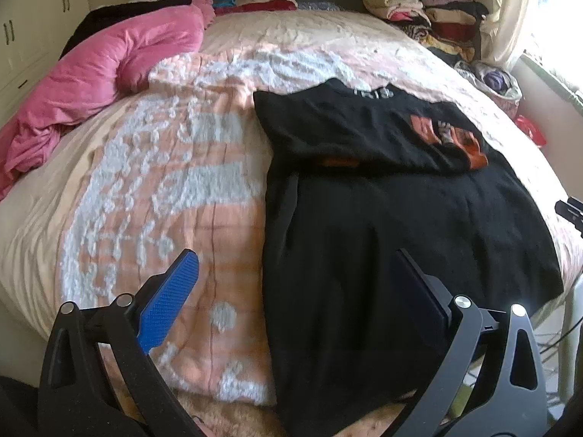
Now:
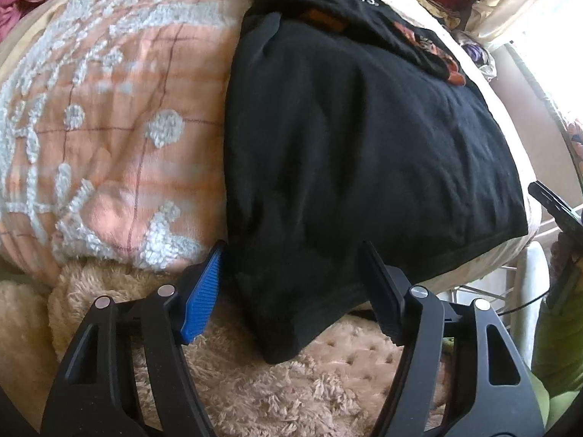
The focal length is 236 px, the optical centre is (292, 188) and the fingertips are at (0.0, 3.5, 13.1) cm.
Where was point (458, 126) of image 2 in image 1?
[478, 230]
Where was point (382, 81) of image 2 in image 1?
[396, 232]
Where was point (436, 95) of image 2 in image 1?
[454, 206]
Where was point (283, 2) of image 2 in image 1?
[298, 160]
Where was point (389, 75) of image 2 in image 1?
[403, 221]
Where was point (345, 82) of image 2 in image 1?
[359, 252]
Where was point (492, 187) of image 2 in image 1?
[518, 271]
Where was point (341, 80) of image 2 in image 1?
[354, 252]
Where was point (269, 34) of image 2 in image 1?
[288, 219]
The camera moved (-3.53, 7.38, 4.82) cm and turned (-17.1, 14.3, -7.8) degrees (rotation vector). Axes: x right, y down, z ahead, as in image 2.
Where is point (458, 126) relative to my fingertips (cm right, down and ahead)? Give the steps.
In image 1: (478, 230)
Lens distortion: large, but it has little effect on this depth
With the camera's turn undone = (478, 230) rotated by (17.1, -14.3, 7.8) degrees = (393, 175)
Parallax in x = 393 - 458 = -65 px
Pixels from centre = 393 - 292 = 101 px
Depth = (focal length * move right - pixels from centre * move ahead) / parallax = (236 * (-3.53) - 101 * 4.82) / (-65) = (-833.08 - 486.82) / (-65) = -1319.9 / (-65) = 20.3 cm
Right of the camera: about 18.1 cm
Down from the camera: about -6.7 cm
From the fingertips = (right, down, depth) - fingertips = (18.1, -6.7, 20.3) - (0.0, 3.5, 13.1) = (18.1, -10.2, 7.2) cm
Between the fingers? no
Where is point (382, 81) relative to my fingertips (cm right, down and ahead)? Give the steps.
In image 1: (396, 232)
Lens distortion: too large to triangulate
Depth by eye: about 17.4 cm
Right of the camera: about 7.6 cm
Down from the camera: about -9.0 cm
From the fingertips = (right, down, depth) - fingertips = (7.6, -9.0, 17.4) - (0.0, 3.5, 13.1) = (7.6, -12.5, 4.3) cm
Between the fingers? no
